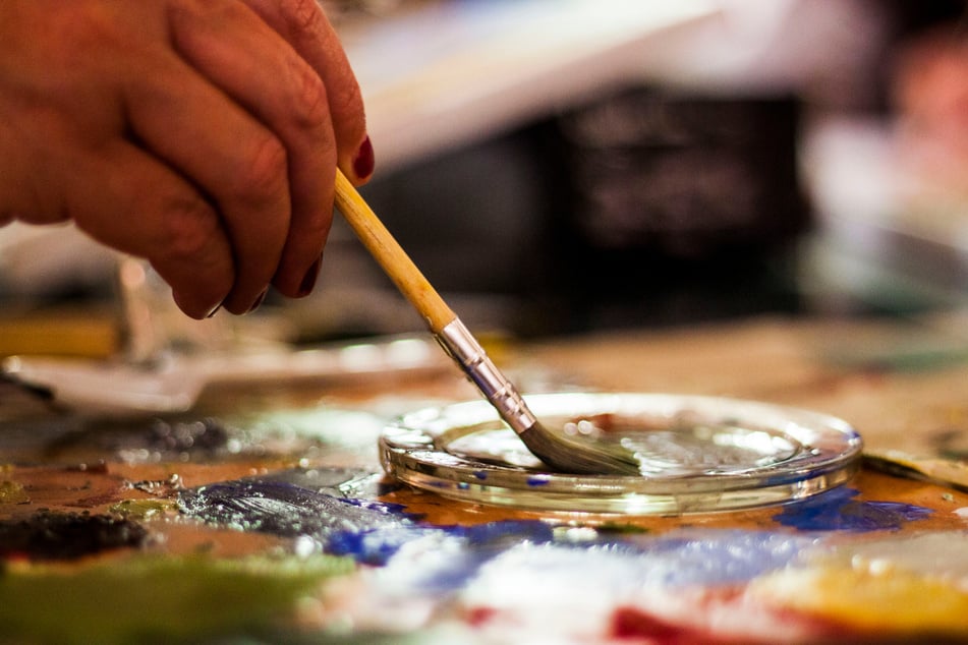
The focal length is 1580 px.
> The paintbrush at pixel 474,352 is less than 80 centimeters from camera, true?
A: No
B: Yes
B
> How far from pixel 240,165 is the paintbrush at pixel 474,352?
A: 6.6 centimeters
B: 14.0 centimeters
A
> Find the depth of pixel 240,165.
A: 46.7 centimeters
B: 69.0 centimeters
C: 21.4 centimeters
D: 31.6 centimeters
D
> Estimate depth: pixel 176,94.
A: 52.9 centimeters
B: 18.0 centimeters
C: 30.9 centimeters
C
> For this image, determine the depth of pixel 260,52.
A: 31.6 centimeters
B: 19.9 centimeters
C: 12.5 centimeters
A
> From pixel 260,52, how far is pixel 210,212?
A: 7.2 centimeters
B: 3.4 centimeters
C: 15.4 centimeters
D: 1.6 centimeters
B
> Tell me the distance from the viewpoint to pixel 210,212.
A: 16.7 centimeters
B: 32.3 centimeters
B
